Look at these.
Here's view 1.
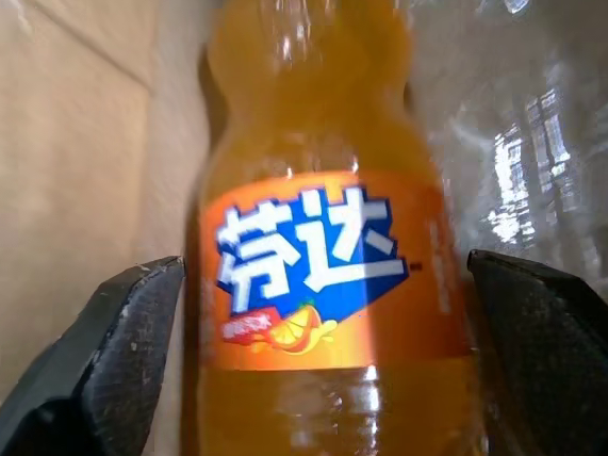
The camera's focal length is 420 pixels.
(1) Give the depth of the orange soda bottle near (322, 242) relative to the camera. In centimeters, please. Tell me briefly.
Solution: 8.3 centimeters.
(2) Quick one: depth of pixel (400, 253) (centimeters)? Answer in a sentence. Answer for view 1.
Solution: The camera is 8.3 centimeters from pixel (400, 253).
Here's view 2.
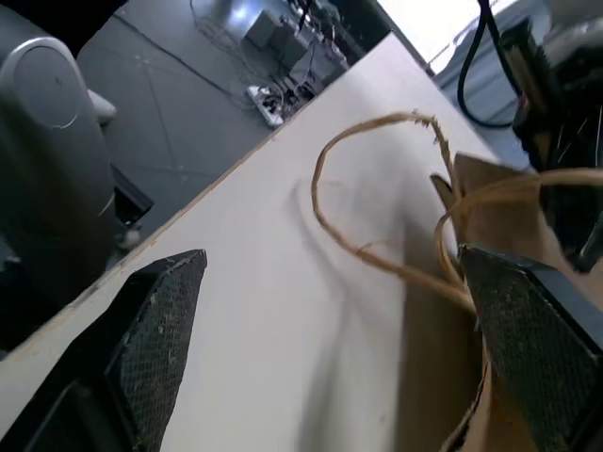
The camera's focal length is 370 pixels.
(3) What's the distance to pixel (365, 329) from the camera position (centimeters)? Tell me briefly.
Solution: About 16.7 centimeters.
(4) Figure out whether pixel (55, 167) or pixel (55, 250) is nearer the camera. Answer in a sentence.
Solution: That would be pixel (55, 167).
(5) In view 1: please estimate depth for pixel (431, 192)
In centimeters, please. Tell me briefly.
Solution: Roughly 9.3 centimeters from the viewpoint.
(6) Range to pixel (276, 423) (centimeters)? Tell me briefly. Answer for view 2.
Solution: Estimated at 11.4 centimeters.
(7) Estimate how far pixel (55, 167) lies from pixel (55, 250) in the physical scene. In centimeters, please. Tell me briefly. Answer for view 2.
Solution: roughly 11.4 centimeters
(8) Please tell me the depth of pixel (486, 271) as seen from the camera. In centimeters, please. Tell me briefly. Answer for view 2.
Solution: About 9.0 centimeters.
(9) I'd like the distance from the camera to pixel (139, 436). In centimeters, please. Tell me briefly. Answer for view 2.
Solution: Looks like 6.3 centimeters.
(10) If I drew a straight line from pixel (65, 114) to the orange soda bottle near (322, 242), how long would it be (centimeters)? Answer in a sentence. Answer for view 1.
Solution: I get 6.9 centimeters.
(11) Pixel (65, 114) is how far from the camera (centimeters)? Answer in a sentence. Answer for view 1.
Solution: It's 9.7 centimeters away.
